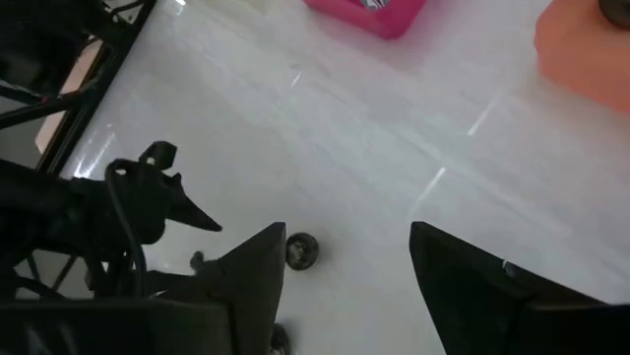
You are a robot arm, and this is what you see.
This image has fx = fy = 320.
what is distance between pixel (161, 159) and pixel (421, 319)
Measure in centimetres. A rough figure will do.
Approximately 30 cm
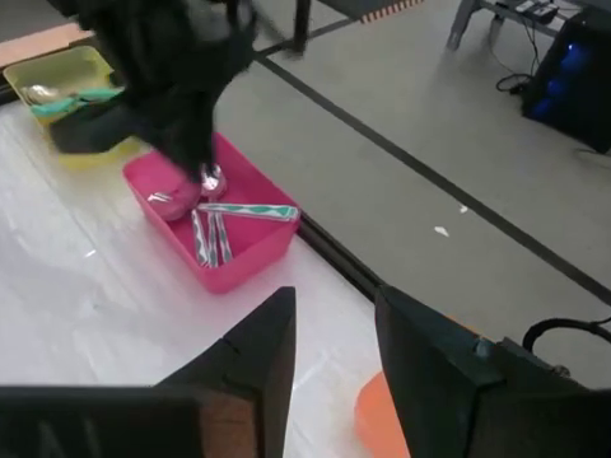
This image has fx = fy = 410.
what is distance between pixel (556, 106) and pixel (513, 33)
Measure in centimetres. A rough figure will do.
Approximately 96 cm
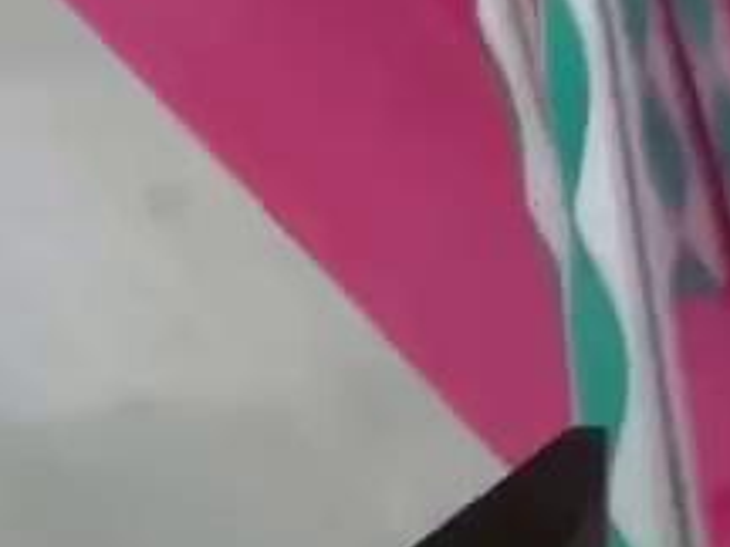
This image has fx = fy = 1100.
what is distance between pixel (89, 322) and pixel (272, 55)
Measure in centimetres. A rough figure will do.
Approximately 9 cm
